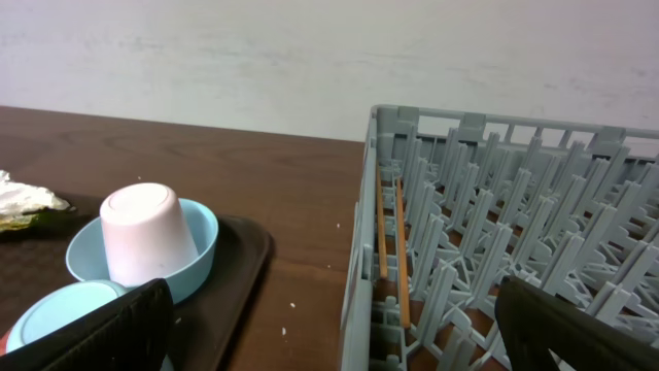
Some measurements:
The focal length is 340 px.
Q1. Need the farther of the spot at (351,184) and the spot at (517,346) from the camera.
[1] the spot at (351,184)
[2] the spot at (517,346)
A1. 1

Q2. How far off is the spot at (405,288) from whoever took this picture?
[1] 292 mm
[2] 868 mm
[3] 503 mm
[4] 170 mm
A2. 1

Q3. Need depth of the spot at (416,113) from the camera.
[1] 224 mm
[2] 488 mm
A3. 2

Q4. How far is the spot at (448,261) from where the picture was taken?
[1] 233 mm
[2] 340 mm
A4. 2

Q5. what is distance of the spot at (137,263) to the camera
[1] 1135 mm
[2] 541 mm
[3] 258 mm
[4] 123 mm
A5. 3

Q6. Between the spot at (405,288) and the spot at (448,261), how far is it?
[1] 74 mm
[2] 37 mm
[3] 9 mm
[4] 19 mm
A6. 1

Q7. Depth estimate for the spot at (54,14), please.
[1] 587 mm
[2] 999 mm
A7. 1

Q8. how far apart the spot at (416,113) and the spot at (351,184)
[1] 141 mm
[2] 64 mm
A8. 1

